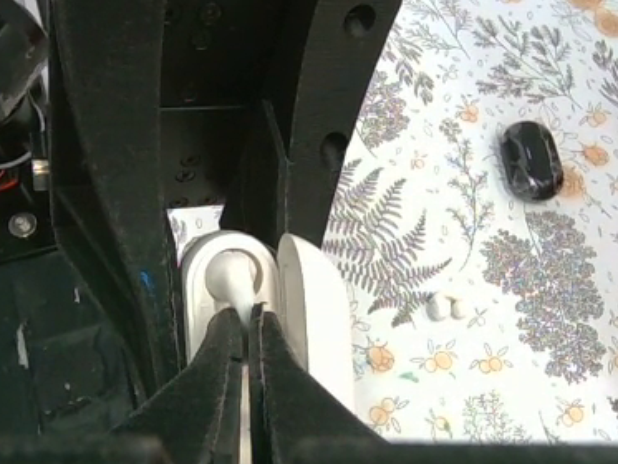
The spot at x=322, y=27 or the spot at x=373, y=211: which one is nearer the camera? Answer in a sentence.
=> From the camera's viewpoint, the closer of the spot at x=322, y=27 and the spot at x=373, y=211 is the spot at x=322, y=27.
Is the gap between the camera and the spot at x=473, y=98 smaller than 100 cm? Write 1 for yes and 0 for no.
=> 1
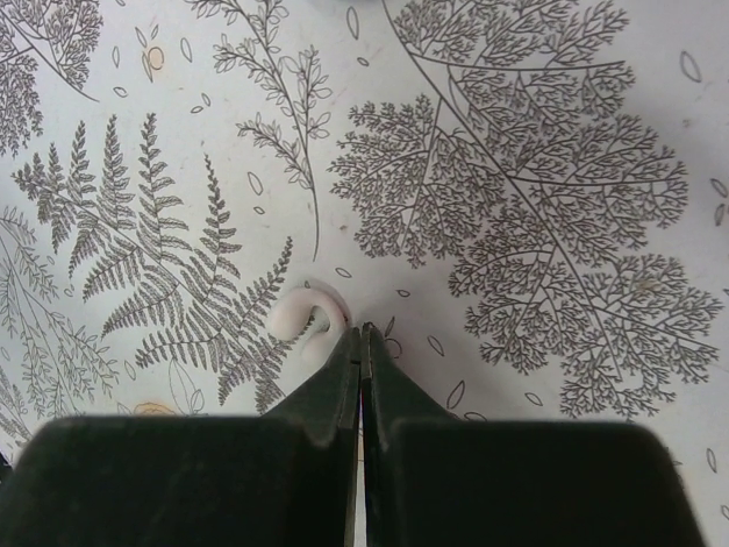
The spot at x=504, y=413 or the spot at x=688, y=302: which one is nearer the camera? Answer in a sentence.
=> From the camera's viewpoint, the closer of the spot at x=504, y=413 and the spot at x=688, y=302 is the spot at x=688, y=302.
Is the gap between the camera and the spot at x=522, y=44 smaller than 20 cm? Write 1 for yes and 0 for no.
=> 1
